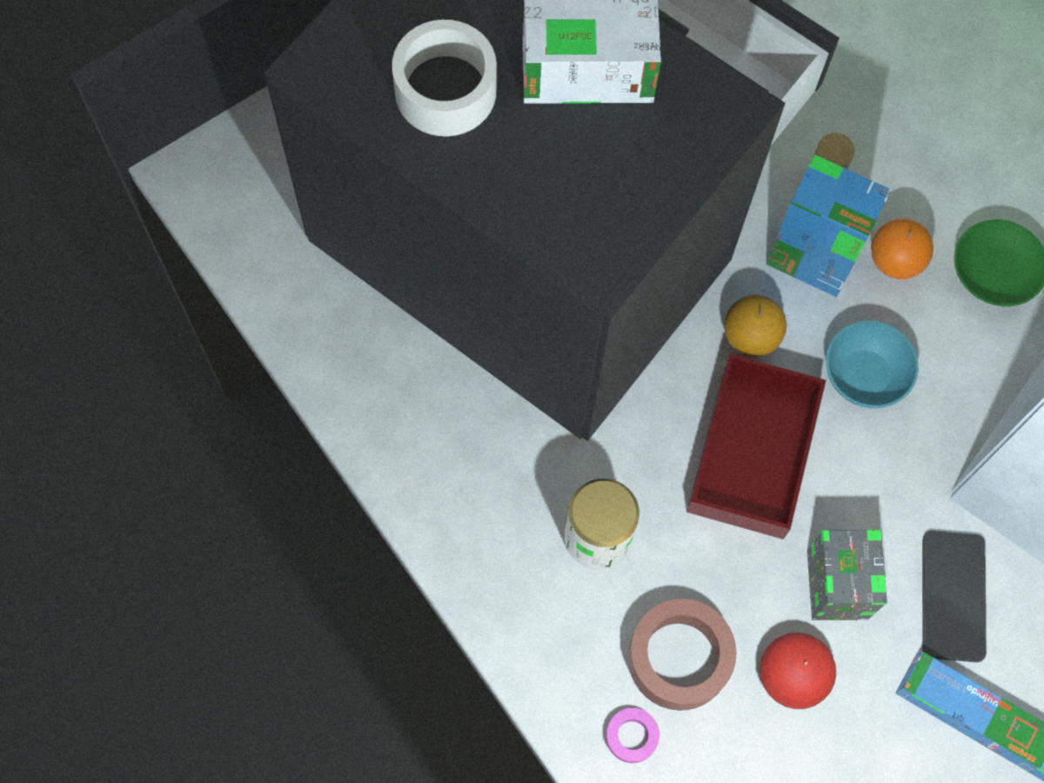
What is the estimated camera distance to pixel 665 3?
187.1 centimetres

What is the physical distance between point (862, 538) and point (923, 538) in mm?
125

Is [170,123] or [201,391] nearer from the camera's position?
[170,123]

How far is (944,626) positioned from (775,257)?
456mm

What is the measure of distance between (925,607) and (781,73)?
0.612 m

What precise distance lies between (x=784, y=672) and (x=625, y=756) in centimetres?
18.8

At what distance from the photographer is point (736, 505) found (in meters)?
1.818

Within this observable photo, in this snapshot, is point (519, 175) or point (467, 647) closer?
point (519, 175)

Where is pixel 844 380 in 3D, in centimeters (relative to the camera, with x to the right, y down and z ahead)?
(36.7, -1.2, 186.7)

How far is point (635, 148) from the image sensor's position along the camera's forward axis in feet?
5.078

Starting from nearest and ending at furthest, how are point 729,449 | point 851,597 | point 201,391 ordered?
point 851,597, point 729,449, point 201,391

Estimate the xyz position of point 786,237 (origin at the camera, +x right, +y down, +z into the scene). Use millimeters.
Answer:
(296, -172, 1835)

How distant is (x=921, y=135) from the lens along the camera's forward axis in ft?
6.483

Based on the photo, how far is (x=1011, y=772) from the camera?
173.1cm

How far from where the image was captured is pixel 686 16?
6.121 feet

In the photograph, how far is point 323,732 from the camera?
8.326ft

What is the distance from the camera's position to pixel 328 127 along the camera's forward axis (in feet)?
5.118
